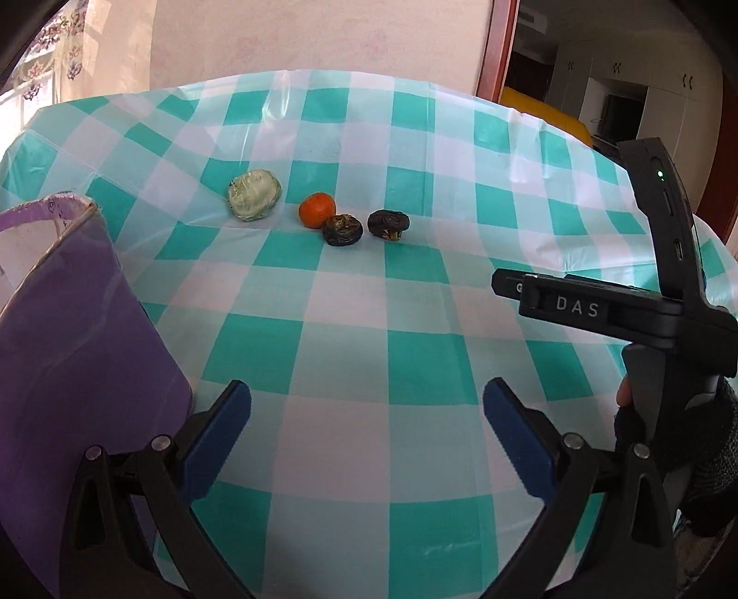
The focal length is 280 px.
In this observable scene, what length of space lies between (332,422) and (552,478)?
113mm

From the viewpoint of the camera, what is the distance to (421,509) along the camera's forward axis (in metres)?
0.111

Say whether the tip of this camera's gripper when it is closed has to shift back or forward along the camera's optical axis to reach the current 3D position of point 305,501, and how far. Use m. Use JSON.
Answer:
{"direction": "back", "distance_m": 0.021}

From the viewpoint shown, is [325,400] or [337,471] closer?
[337,471]

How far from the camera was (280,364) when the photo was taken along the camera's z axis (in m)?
0.165

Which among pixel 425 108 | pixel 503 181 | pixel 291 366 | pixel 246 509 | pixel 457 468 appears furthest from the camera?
pixel 503 181

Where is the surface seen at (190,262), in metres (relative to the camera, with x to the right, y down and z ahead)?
(-0.162, -0.037, 0.222)

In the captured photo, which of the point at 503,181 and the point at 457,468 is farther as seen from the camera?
the point at 503,181

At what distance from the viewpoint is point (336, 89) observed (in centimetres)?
28.9

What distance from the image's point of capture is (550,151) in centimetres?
31.2

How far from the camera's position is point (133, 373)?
8.1 centimetres

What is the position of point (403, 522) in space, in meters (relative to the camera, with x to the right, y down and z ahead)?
(0.017, 0.105, 0.106)

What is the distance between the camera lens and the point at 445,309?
217mm

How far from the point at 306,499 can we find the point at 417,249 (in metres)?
0.232

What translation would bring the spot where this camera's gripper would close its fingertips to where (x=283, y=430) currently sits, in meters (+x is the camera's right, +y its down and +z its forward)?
(-0.044, 0.032, 0.005)

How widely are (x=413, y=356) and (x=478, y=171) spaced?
26.7cm

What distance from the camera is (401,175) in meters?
0.308

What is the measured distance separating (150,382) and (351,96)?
36.4 centimetres

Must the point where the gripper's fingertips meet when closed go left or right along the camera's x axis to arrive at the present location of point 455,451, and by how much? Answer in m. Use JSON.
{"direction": "right", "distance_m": 0.048}

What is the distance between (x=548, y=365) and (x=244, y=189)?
331 mm

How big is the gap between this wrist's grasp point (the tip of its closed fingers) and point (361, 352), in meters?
0.048

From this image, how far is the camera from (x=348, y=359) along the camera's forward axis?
0.174 meters

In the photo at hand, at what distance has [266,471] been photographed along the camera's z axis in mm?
117

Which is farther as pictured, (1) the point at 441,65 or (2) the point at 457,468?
(1) the point at 441,65

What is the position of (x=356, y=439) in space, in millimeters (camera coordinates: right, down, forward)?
(-6, 71, 137)

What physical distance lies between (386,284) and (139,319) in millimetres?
180

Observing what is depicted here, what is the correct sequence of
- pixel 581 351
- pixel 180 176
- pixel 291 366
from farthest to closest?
pixel 180 176
pixel 581 351
pixel 291 366
